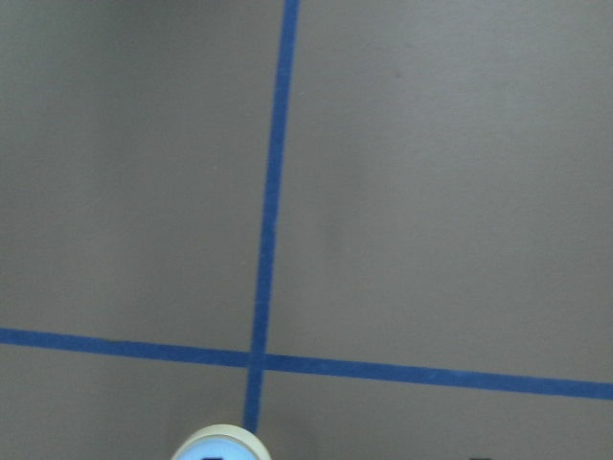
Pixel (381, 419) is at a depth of 0.273 meters.
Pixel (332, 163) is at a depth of 0.285 meters.
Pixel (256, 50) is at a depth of 0.293 meters.
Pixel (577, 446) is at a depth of 0.265 meters.
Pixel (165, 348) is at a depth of 0.284 meters.
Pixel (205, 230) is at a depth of 0.287 meters.
